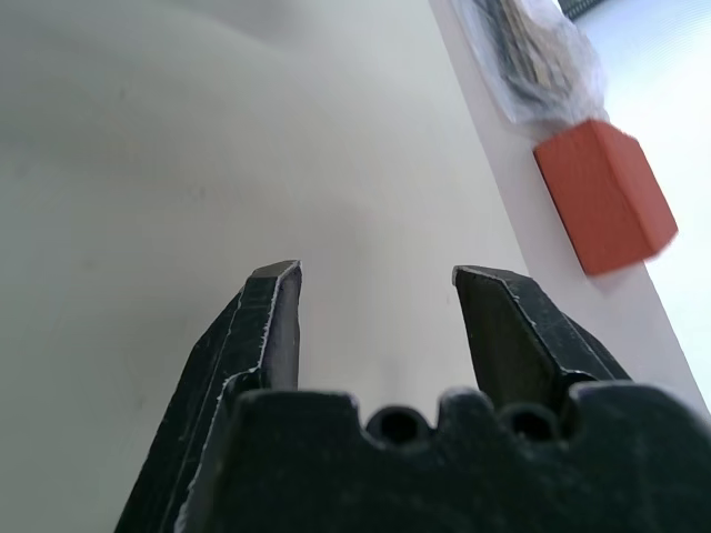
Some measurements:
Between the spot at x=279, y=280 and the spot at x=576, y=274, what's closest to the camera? It's the spot at x=279, y=280.
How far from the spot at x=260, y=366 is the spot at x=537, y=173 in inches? About 13.3 inches, straight-line.
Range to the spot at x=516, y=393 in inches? I'd estimate 2.9 inches.
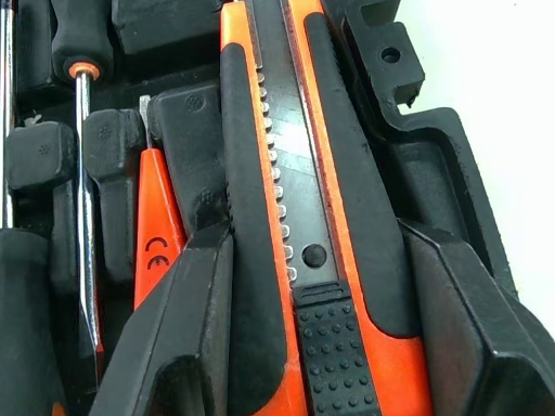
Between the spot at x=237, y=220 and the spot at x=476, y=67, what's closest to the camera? It's the spot at x=237, y=220.
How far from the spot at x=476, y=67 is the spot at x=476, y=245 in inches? About 2.9 inches, straight-line.
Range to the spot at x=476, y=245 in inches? I'd estimate 3.6 inches.
